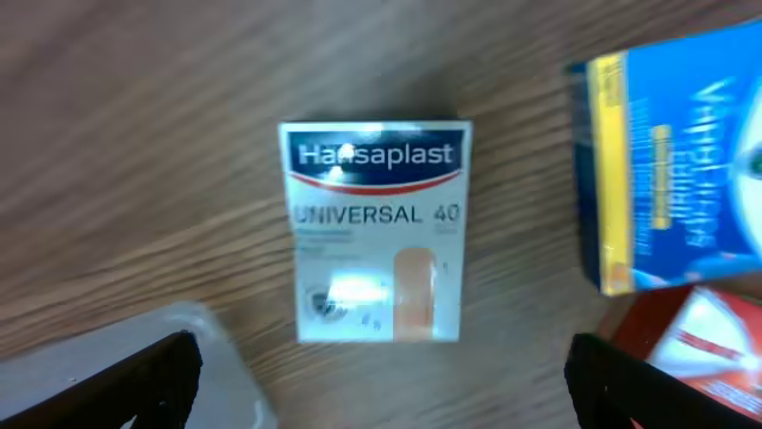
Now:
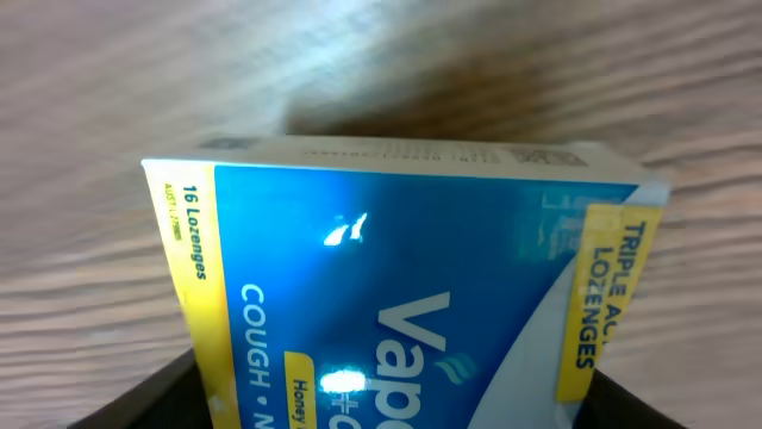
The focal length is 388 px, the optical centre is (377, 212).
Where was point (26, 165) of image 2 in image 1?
[367, 79]
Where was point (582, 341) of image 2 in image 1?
moved
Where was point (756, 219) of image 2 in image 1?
out of view
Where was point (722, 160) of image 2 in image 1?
out of view
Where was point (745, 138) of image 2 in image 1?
out of view
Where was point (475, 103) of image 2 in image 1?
out of view
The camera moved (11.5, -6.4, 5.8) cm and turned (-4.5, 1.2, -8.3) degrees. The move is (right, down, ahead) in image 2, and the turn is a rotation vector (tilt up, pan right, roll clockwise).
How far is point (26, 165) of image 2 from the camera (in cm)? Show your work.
Same point in image 1: (367, 79)
Lens distortion: small
Without the rotation = (367, 79) rotated by (4.5, -1.2, 8.3) degrees = (381, 43)
Parallax in x = 381 - 26 = 355 px
Pixels from centre = 381 - 377 = 4 px
Depth = (focal length * move right - pixels from centre * move ahead) / parallax = (388 * 11.5 - 4 * 5.8) / 355 = (4462 - 23.2) / 355 = 4438.8 / 355 = 12.5 cm
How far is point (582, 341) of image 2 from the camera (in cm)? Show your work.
Same point in image 1: it moved, so can't triangulate
Depth by eye: about 6.2 cm
